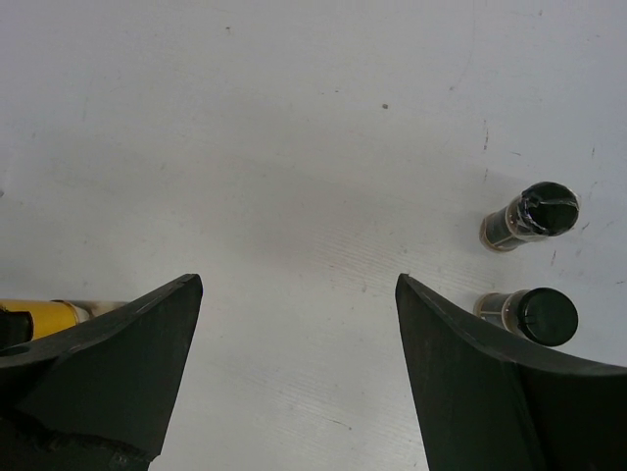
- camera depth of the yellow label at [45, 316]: 26.6 centimetres.
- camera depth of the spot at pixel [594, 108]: 39.3 centimetres.
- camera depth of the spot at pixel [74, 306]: 31.0 centimetres.
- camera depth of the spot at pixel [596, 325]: 35.9 centimetres.
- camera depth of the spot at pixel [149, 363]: 10.3 centimetres.
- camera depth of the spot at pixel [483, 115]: 40.2 centimetres.
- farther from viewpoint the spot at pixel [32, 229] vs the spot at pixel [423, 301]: The spot at pixel [32, 229].
